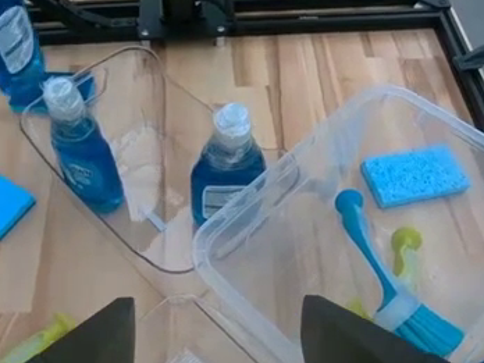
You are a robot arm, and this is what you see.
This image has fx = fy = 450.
I need the offset from my fingertips to the blue brush at (404, 316) along my own left/right, up/down and forward/back axes. I need it in centimetres. Answer: right: 13.2; down: 9.1; forward: 15.5
